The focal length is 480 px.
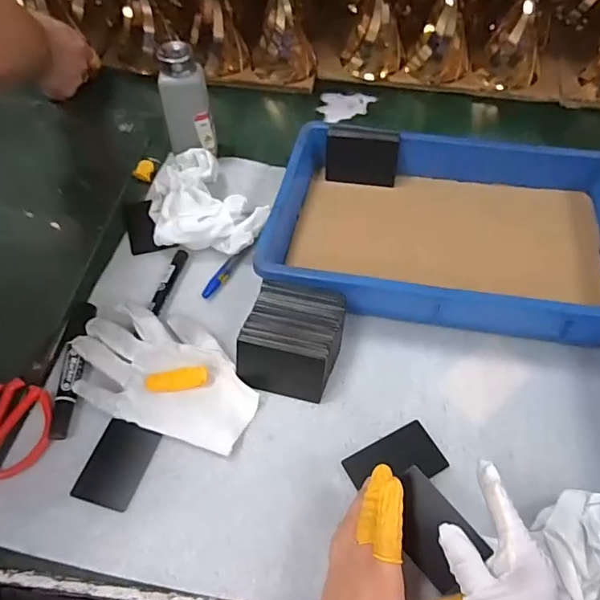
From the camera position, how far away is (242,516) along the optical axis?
390 mm

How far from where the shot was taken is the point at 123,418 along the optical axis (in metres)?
0.442

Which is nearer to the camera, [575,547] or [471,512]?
[575,547]

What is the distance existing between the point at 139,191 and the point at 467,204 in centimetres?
39.0

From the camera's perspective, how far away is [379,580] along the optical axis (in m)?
0.297

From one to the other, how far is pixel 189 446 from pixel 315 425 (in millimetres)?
116

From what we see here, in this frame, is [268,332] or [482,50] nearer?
[268,332]

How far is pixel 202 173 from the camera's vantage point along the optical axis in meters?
0.599

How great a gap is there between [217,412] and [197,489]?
7.2 centimetres

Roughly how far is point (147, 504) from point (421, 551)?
0.763ft

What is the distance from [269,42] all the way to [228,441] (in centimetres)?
57.1

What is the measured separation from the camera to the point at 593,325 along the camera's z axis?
16.91 inches

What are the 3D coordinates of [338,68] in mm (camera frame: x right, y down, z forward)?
(61, -337, 787)

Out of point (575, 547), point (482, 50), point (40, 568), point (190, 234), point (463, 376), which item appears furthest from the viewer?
point (482, 50)

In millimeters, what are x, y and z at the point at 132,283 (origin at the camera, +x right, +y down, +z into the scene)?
(-177, -12, 537)

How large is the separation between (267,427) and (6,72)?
38.5 centimetres

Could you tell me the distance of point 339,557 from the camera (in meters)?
0.333

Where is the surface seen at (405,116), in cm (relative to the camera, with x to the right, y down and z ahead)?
(15.2, -25.2, 72.6)

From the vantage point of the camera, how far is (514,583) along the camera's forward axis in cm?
29.4

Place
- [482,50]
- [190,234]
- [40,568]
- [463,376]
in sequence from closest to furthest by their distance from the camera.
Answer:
[40,568], [463,376], [190,234], [482,50]

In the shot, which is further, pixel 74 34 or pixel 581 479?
pixel 74 34

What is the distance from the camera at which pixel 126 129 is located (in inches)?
27.79

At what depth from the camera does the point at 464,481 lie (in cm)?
39.6
